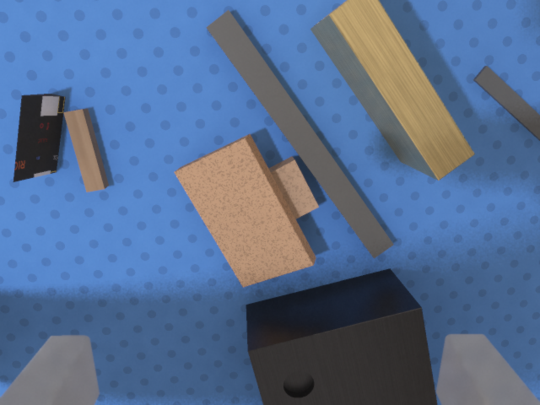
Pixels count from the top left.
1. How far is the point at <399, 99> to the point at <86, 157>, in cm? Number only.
24.1
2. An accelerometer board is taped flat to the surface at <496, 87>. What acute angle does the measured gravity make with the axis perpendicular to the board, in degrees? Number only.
0
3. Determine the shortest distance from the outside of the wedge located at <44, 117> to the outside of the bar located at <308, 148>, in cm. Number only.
12.4
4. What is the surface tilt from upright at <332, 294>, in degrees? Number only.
0
